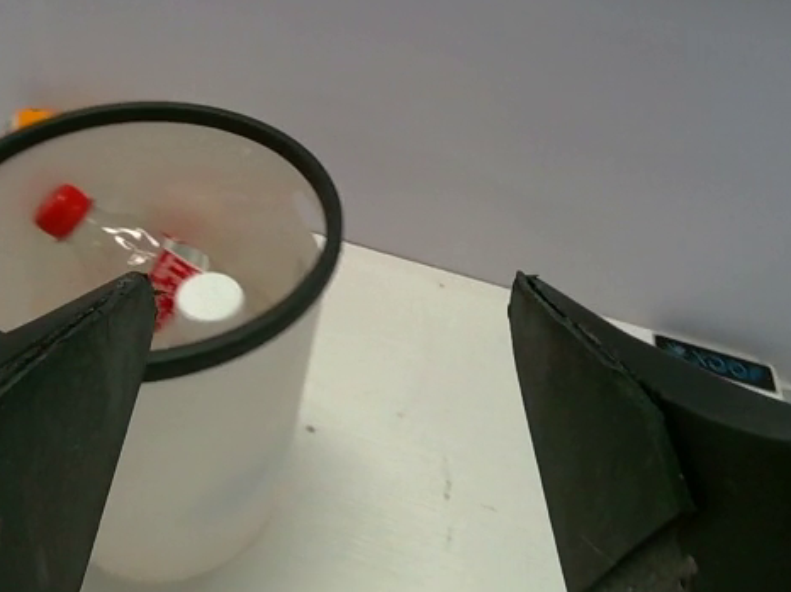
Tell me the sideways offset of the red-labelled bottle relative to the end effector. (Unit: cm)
left: 14.0 centimeters
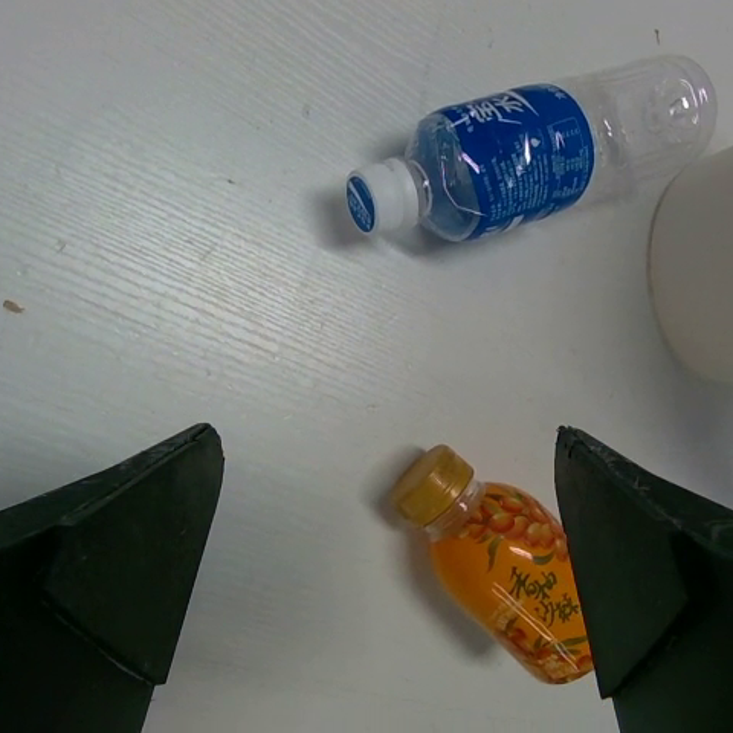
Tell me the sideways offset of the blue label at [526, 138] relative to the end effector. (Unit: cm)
right: 5.7 centimeters
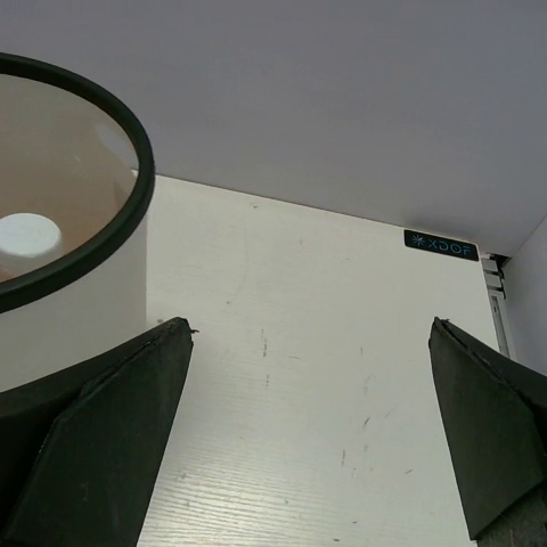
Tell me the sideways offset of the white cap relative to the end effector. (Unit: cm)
left: 14.5 centimeters
